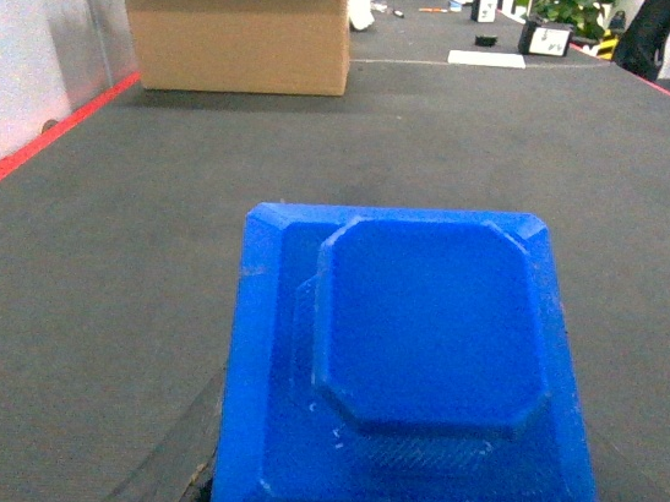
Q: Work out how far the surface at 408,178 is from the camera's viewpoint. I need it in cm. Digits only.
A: 75.4
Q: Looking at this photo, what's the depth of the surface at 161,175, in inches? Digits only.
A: 29.4
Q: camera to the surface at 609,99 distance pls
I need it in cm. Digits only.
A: 113.3
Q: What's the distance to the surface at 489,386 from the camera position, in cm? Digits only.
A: 6.7
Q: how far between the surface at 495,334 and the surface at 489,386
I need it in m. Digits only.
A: 0.009
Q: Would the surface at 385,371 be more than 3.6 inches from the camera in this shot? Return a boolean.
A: false
